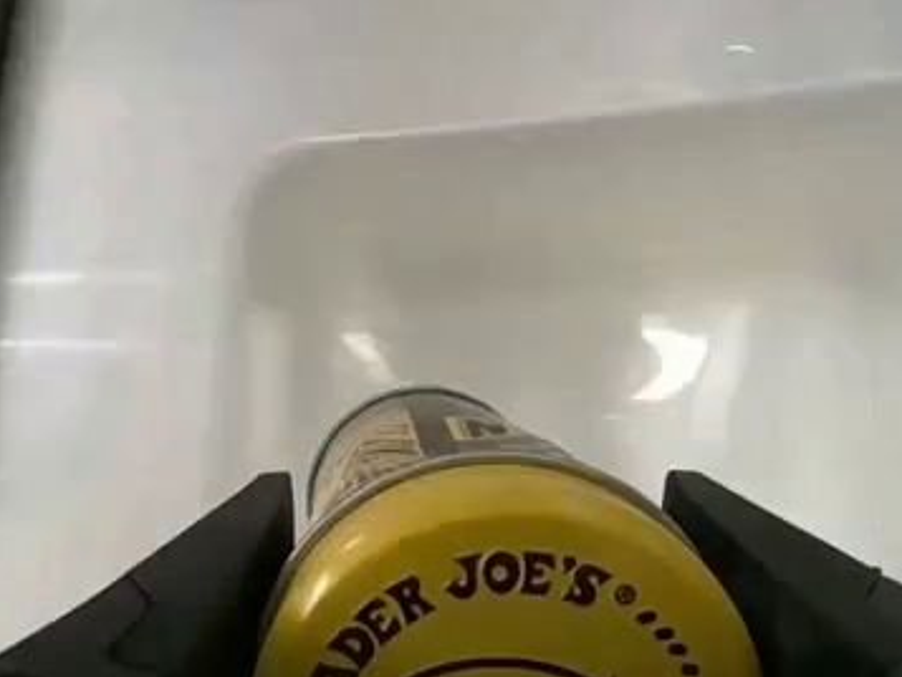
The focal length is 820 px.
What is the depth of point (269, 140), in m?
0.323
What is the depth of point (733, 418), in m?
0.257
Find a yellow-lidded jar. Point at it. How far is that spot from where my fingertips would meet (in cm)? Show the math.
Where the fingertips would meet: at (480, 519), depth ≈ 11.0 cm
Yellow-lidded jar: at (509, 673), depth ≈ 6.8 cm
Ahead = object depth − fingertip depth = 6.8 − 11.0 = -4.2 cm
Right of the fingertips ≈ -0.1 cm
Down from the fingertips ≈ 0.6 cm
Total distance = √(ahead² + right² + down²) = √((-4.2)² + (-0.1)² + 0.6²) = 4.2 cm
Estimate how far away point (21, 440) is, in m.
0.320
